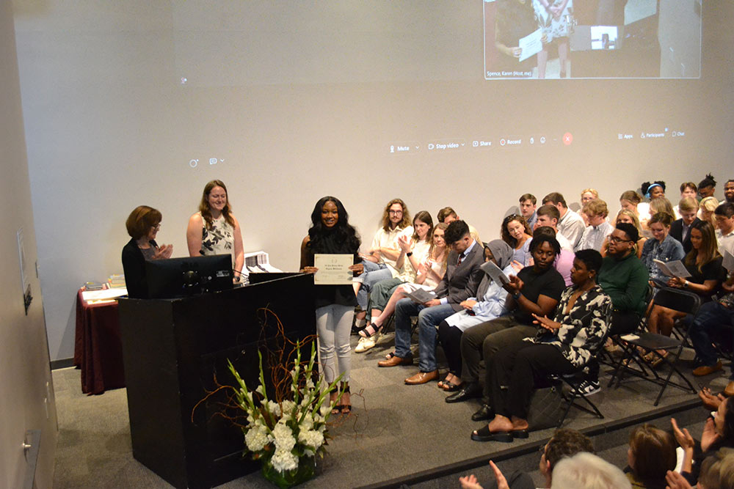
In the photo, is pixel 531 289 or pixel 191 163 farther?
pixel 191 163

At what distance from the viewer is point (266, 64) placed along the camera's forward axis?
600 centimetres

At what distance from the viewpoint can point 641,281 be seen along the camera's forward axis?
4.45 metres

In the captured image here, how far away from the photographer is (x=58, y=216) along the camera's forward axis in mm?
5258

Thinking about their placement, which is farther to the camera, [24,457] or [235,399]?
[235,399]

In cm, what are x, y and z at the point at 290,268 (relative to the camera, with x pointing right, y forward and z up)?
(-80, 635, -25)

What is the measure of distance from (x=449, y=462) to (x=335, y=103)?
4045 millimetres

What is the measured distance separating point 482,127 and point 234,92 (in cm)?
290

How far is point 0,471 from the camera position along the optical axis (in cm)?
187

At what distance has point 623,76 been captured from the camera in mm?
7852

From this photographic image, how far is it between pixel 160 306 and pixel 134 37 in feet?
11.2

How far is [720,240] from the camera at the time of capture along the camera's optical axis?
17.3ft

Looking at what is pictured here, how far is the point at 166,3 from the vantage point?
5535 mm

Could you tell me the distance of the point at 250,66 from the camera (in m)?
5.93

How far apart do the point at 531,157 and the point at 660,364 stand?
3360mm

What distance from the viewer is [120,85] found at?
540 centimetres

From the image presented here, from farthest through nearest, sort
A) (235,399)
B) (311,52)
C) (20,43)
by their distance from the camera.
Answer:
(311,52) → (20,43) → (235,399)

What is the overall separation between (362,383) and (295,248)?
2007mm

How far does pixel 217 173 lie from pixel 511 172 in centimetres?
349

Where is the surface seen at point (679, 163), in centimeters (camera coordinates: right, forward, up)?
(433, 848, 112)

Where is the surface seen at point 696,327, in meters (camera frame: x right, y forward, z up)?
(2.46, 4.57, -0.62)

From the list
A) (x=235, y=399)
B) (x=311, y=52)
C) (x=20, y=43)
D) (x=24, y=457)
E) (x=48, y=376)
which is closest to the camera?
(x=24, y=457)

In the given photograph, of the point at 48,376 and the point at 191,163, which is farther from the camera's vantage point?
the point at 191,163
